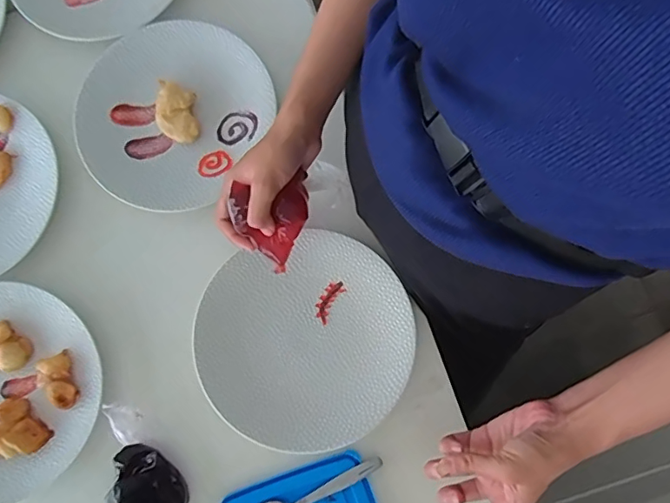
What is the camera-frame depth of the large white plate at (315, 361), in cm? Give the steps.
Opposite edges: (306, 228), (306, 454)
Physical span across the line of sight ≈ 21.1 cm
Span in the image = 454 - 228 = 226 px
Focal length ≈ 530 px
Depth = focal length * physical span / span in the image = 530 * 21.1 / 226 = 49.5 cm
